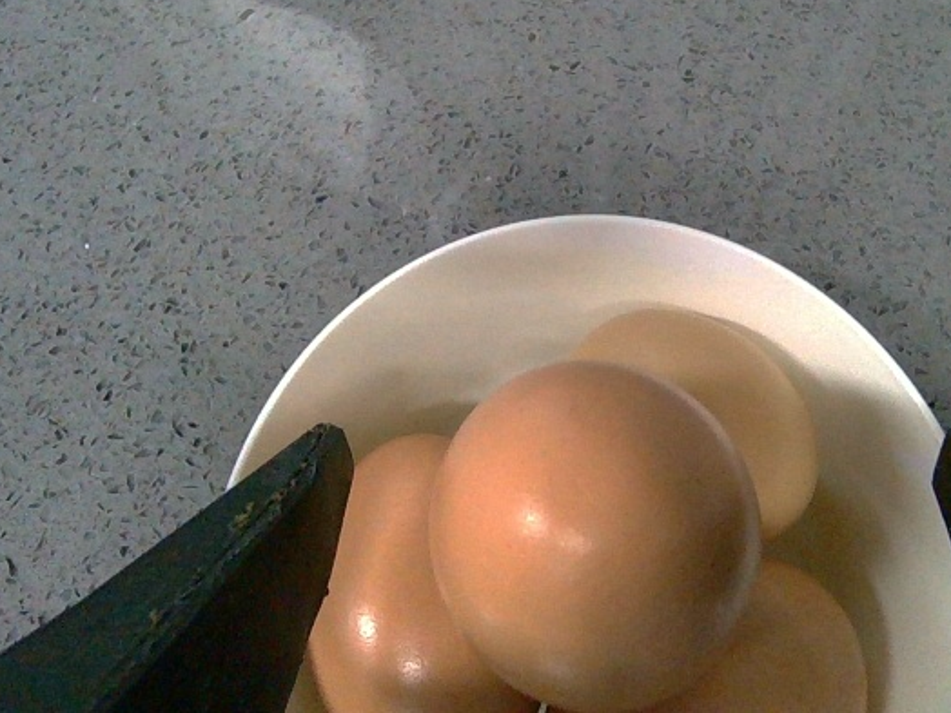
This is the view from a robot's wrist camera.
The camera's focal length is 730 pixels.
fingertips—the egg at pixel (x=596, y=521) distance?
(a) 0.022 m
(b) 0.069 m
(c) 0.032 m
(d) 0.047 m
a
Does the white bowl at pixel (x=487, y=309) appear on the right-hand side relative to the gripper?
(a) No
(b) Yes
a
How far ahead of the fingertips is the white bowl at pixel (x=487, y=309), measured along the gripper's pointing direction?
(a) 0.043 m
(b) 0.023 m
(c) 0.083 m
(d) 0.158 m
a
